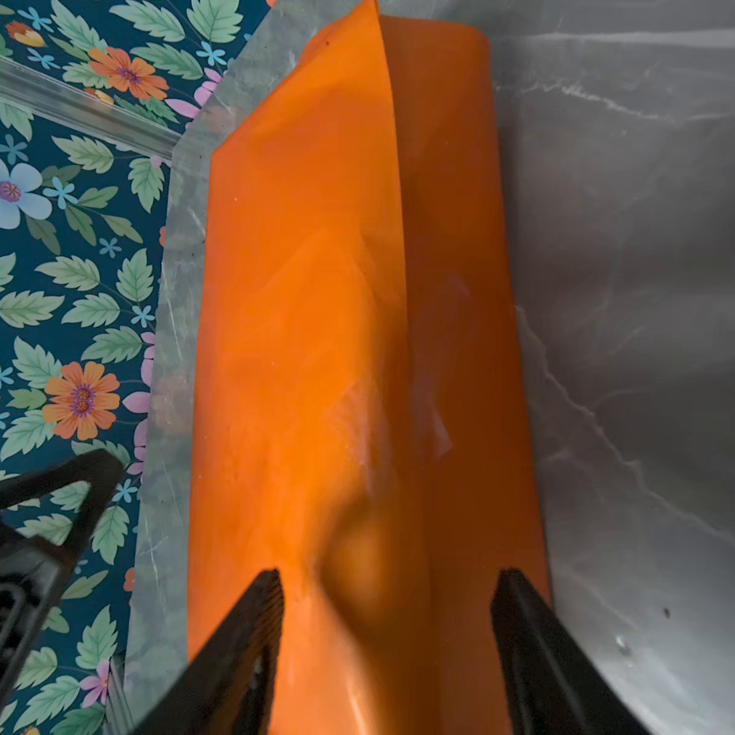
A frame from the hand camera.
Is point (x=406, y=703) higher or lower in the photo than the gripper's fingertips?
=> Lower.
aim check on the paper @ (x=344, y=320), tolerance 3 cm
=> No.
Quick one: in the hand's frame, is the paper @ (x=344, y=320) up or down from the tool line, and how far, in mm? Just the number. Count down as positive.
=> -45
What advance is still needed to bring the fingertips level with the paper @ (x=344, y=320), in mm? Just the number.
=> 43
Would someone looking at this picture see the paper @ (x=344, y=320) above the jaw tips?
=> Yes.
